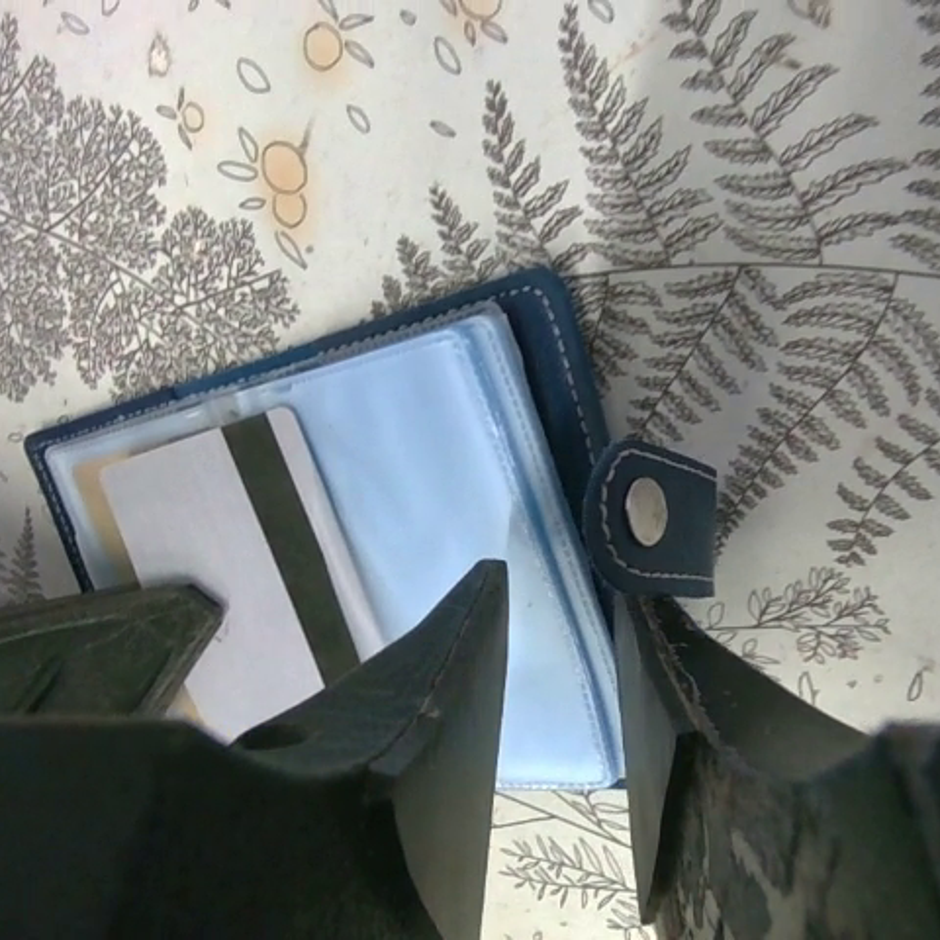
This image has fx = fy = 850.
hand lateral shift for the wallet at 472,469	left by 1.6 centimetres
